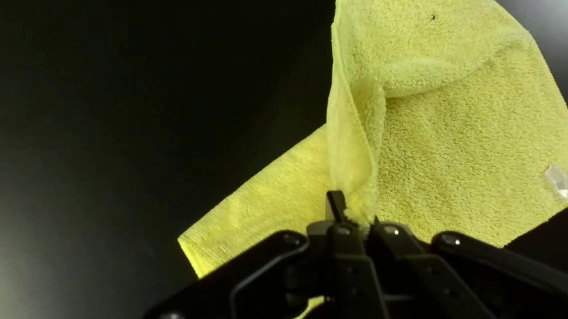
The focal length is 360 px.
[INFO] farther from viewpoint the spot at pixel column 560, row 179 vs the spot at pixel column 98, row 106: the spot at pixel column 560, row 179
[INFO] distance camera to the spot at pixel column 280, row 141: 28 centimeters
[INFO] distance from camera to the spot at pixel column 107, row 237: 25 centimeters
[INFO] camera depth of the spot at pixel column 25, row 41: 24 centimeters
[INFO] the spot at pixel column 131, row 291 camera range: 25 centimeters
